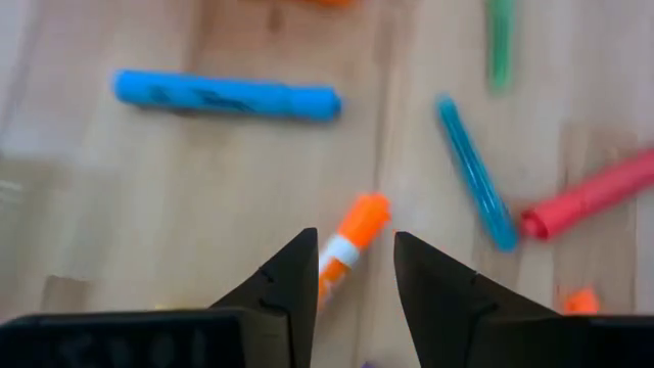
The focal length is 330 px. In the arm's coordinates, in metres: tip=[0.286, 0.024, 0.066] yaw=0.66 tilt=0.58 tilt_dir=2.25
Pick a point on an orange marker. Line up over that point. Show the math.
Orange marker: at (347, 245)
Going straight down, the gripper lands at: (353, 250)
Error right in the image ~ -0.002 m
Error up in the image ~ 0.002 m
Image right, in the arm's axes = (cos(yaw), sin(yaw)) = (cos(0.66), sin(0.66)) = (0.790, 0.613)
Image up, in the arm's axes = (-sin(yaw), cos(yaw)) = (-0.613, 0.790)
Move = error right * image right + error up * image up = -0.002 * (0.790, 0.613) + 0.002 * (-0.613, 0.790) = (-0.003, 0.000) m
Target = tip + move = (0.286, 0.024) + (-0.003, 0.000) = (0.283, 0.024) m
Distance to move = sqrt((-0.003)**2 + 0.000**2) = 0.003 m
Lined up to begin with (within 0.02 m)? 0.003 < 0.02, so yes
